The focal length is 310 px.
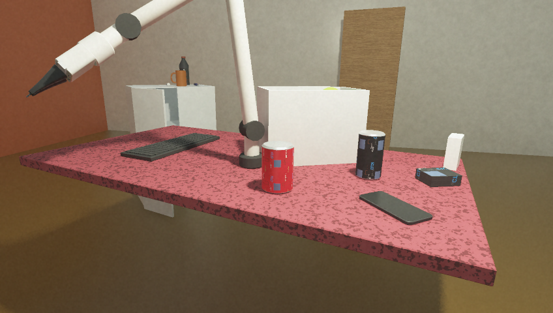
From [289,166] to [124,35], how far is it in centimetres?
50.1

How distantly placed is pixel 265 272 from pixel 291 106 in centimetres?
93.8

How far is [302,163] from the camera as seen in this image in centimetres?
92.5

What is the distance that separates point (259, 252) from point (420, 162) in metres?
1.003

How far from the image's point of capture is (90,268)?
150.1 centimetres

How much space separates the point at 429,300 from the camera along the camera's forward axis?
1325 mm

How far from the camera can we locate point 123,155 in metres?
0.986

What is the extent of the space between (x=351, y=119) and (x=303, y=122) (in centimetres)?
14.7

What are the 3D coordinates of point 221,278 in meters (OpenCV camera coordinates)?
(-0.256, 0.566, 1.450)

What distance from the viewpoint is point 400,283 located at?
4.700 ft

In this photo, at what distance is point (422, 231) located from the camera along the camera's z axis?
55.4 cm

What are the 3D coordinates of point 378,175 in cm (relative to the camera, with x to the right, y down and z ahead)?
(26.5, 5.0, 80.9)

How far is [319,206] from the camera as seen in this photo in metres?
0.651

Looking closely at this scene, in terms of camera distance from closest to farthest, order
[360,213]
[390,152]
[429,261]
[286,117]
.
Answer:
1. [429,261]
2. [360,213]
3. [286,117]
4. [390,152]

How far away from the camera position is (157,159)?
3.161 feet

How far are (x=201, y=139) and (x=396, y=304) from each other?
1046 millimetres

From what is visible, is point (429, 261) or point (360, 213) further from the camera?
point (360, 213)

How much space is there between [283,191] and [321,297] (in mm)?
839

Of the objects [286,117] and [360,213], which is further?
[286,117]

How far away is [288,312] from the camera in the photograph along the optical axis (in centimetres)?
125.3

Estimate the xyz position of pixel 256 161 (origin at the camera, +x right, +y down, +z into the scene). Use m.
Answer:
(-0.056, 0.014, 0.882)

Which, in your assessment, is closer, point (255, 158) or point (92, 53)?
point (92, 53)

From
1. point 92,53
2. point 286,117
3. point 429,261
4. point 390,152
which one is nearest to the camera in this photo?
point 429,261
